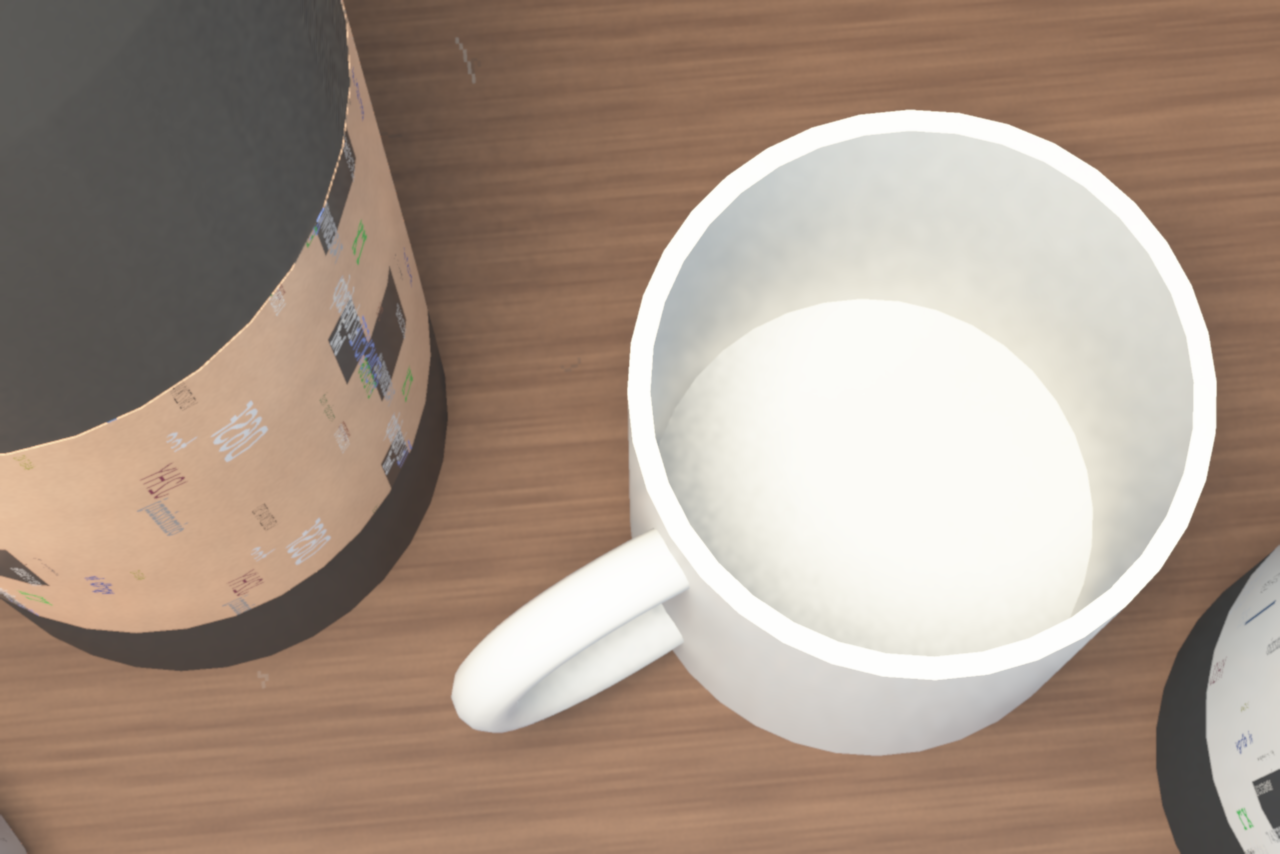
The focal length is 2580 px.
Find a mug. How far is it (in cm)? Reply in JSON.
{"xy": [884, 442], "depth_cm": 43.9}
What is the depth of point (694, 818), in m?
0.43
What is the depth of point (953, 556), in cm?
43.4
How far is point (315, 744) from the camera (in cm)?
43.1
